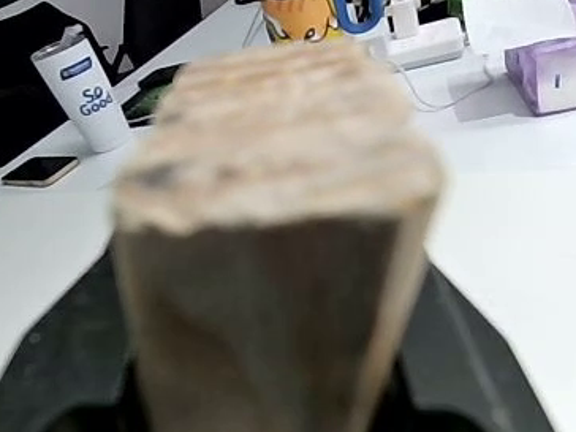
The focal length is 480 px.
If I'm looking through this camera, how far away is point (382, 92)? Tell me briefly.

Somewhere near 6.5 cm.

Point (318, 65) and point (491, 222): which of them is farther from the lens? Tell me briefly.

It's point (491, 222).

Say which is more distant from the camera: point (40, 193) or point (565, 121). Tell me briefly.

The more distant is point (40, 193).

What distance separates point (513, 102) from the camera? Tell me briefly.

Maybe 50.0 cm.

depth from camera for point (530, 64)
Tell me briefly.

It's roughly 44.4 cm from the lens.

